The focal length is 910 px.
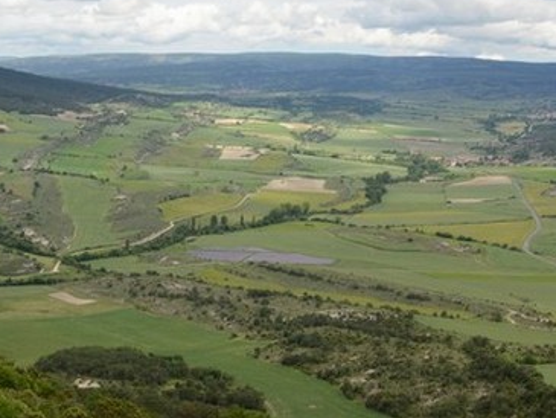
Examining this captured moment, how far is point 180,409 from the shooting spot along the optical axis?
65906 millimetres

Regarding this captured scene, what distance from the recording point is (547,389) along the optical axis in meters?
74.9

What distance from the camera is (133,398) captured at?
6951 centimetres

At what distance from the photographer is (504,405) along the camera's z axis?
241 feet

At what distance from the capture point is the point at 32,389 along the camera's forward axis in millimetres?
43573

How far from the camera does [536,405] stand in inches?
2863
